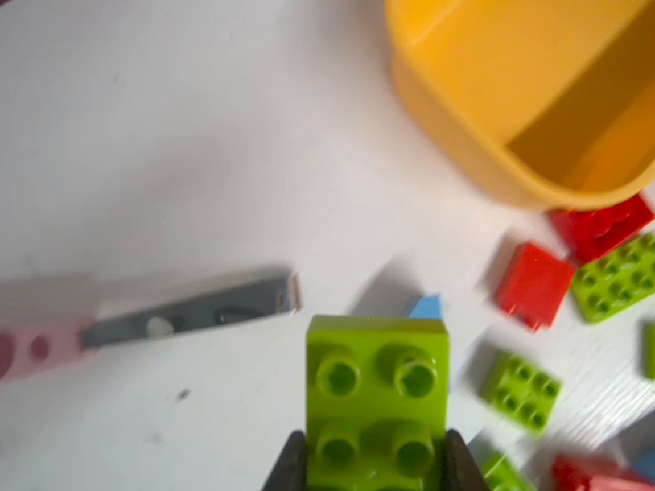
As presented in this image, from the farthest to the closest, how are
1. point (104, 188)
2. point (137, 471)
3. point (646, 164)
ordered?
point (104, 188) > point (137, 471) > point (646, 164)

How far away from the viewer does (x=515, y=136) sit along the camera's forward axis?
0.233 meters

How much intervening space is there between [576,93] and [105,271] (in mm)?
313

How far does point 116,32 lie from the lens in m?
0.262

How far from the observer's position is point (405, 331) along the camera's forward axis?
0.081 meters

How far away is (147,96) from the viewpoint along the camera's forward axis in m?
0.255

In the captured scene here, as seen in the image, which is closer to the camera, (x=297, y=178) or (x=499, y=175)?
(x=499, y=175)

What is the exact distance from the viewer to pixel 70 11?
0.266 meters

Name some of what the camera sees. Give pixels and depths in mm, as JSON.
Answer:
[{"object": "lime green brick", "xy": [375, 386], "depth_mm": 82}]

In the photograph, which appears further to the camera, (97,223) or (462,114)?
(97,223)

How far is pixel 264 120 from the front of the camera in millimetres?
248

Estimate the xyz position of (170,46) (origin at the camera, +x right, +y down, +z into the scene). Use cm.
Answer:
(-10.0, -12.1, 25.9)

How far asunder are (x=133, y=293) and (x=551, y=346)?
248mm

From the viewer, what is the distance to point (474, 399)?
0.714 feet

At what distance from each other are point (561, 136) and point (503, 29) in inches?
3.08

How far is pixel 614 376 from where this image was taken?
21.5cm

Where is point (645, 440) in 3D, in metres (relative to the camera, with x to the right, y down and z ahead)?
(0.187, 0.107, 0.209)

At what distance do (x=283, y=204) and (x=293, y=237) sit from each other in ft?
0.066
